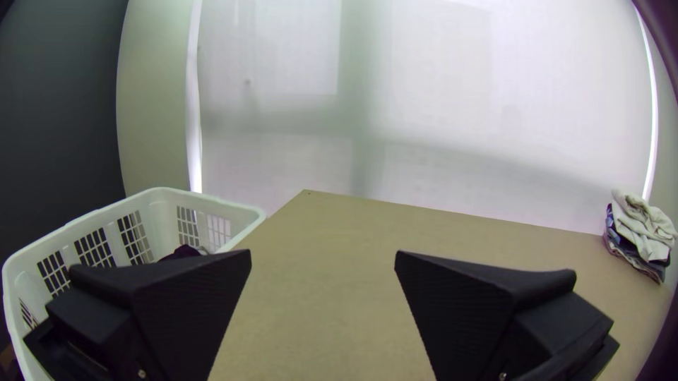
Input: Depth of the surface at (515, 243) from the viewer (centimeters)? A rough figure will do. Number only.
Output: 37
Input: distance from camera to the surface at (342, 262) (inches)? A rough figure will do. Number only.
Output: 13
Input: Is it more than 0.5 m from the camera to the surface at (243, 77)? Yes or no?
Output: yes
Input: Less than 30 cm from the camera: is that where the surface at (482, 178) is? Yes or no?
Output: no
